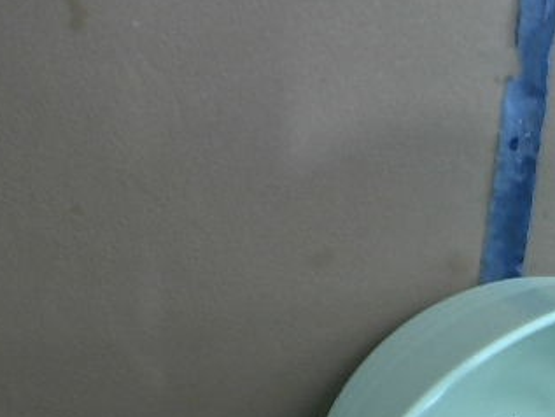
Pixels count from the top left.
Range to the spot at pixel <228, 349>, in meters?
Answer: 0.171 meters
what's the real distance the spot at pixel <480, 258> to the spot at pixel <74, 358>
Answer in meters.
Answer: 0.088 meters
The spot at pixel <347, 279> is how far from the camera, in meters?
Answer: 0.174 meters
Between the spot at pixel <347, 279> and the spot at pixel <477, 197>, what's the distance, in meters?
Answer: 0.033 meters
